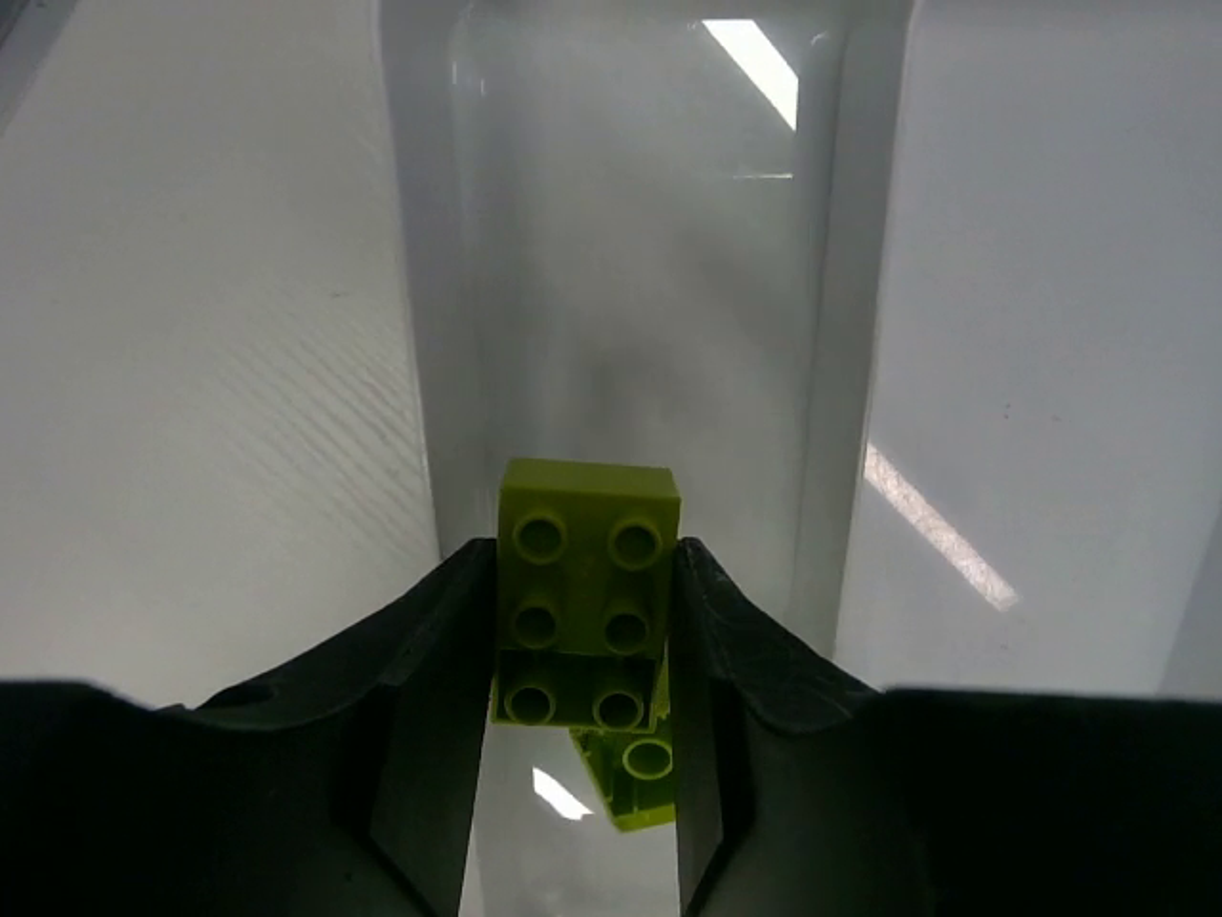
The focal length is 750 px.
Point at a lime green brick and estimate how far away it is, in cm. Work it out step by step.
Pixel: (587, 533)
Edge pixels: (573, 724), (592, 465)
Size in pixels = sqrt((592 - 573)^2 + (724 - 465)^2) = 260 px
Physical size: about 4.9 cm
Distance from the camera = focal length * physical size / size in pixels = 750 * 4.9 / 260 = 14.1 cm
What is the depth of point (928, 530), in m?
0.18
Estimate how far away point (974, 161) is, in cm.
15.0
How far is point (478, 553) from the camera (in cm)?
13.4
